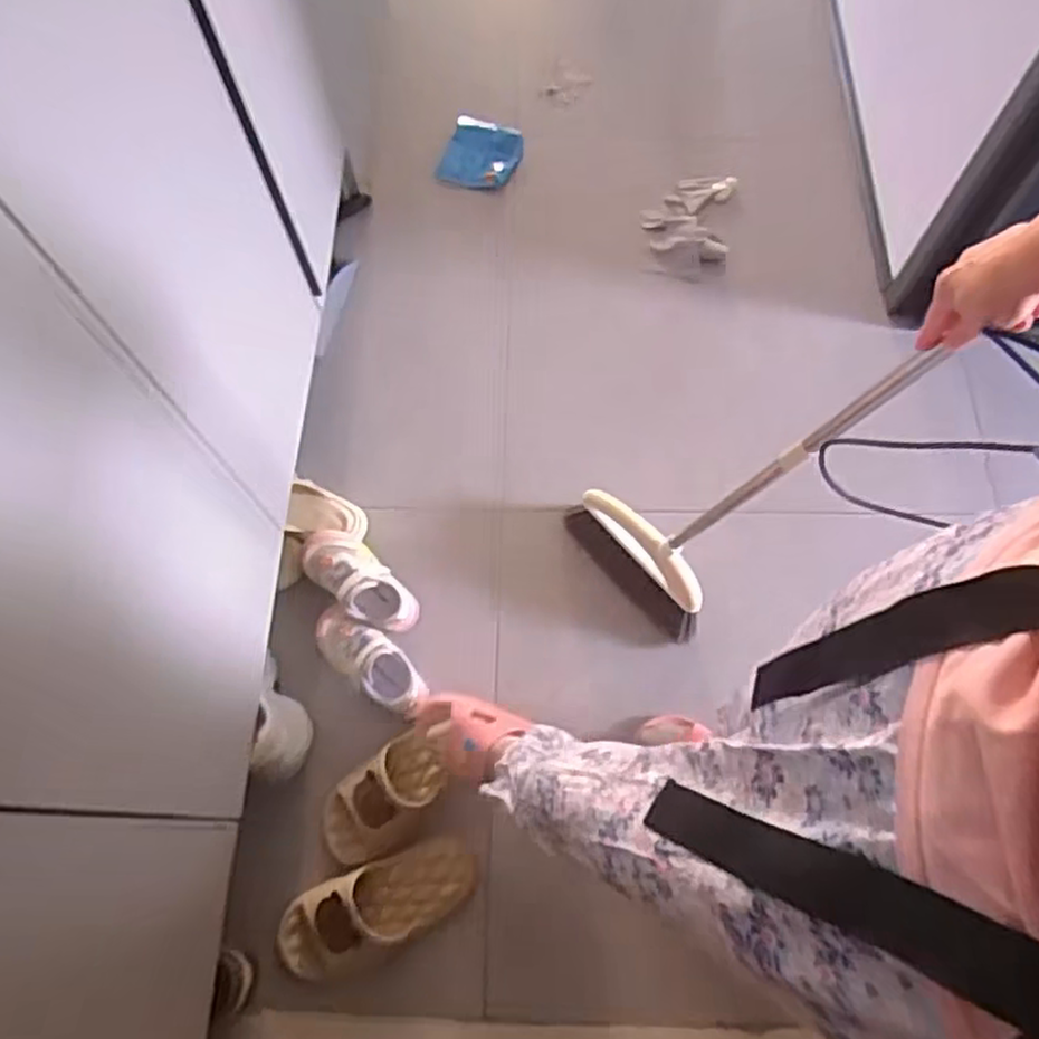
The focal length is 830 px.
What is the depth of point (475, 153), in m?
1.643
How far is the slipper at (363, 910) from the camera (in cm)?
105.8
